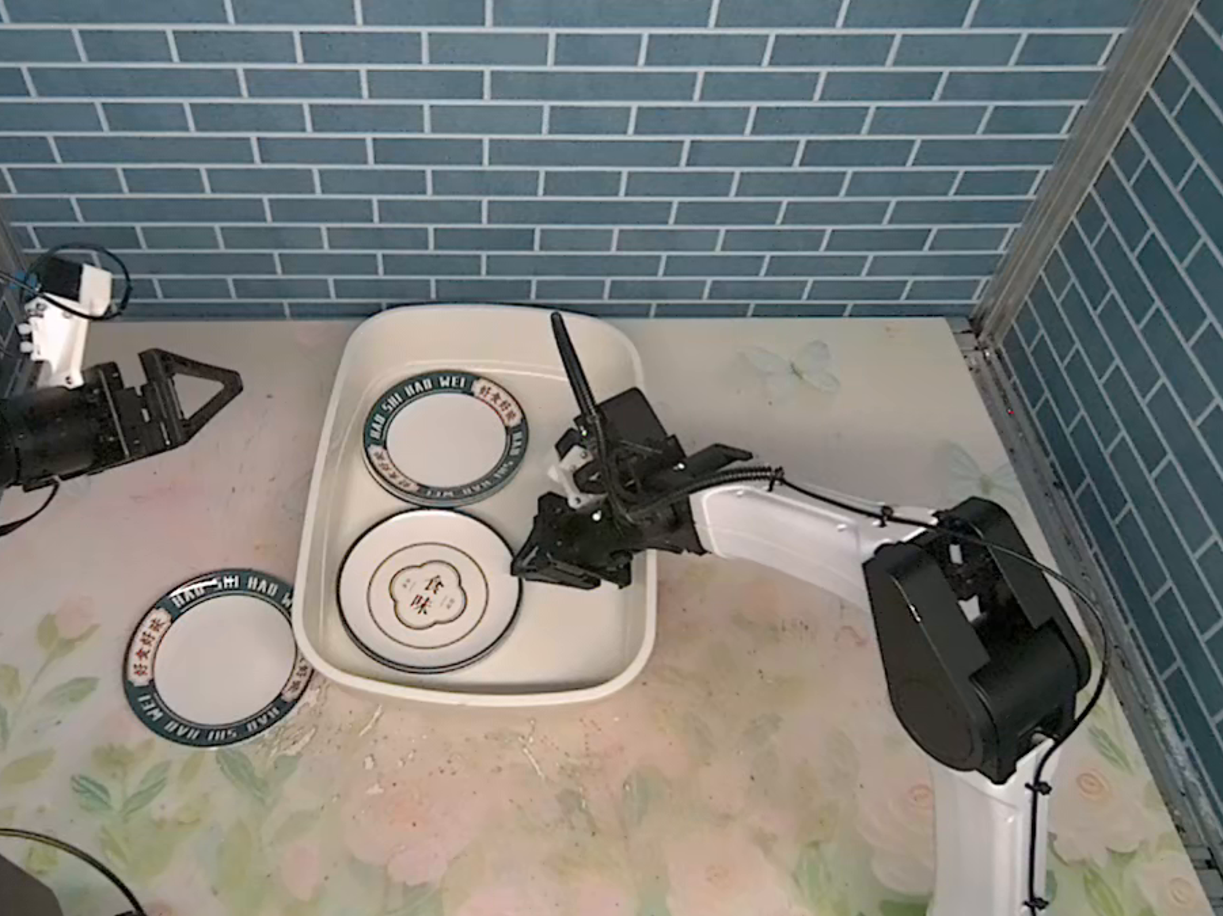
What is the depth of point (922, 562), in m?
0.548
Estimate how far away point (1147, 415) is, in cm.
99.3
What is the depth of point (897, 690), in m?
0.579
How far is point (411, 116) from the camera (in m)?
1.048
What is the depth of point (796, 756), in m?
0.892
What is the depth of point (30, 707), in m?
0.923
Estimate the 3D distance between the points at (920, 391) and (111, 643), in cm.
94.5
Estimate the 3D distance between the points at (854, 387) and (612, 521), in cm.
50.7
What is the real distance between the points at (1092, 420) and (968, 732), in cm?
71.1
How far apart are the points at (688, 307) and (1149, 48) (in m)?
0.536
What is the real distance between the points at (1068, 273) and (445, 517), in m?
0.759
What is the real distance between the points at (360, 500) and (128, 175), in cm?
44.7
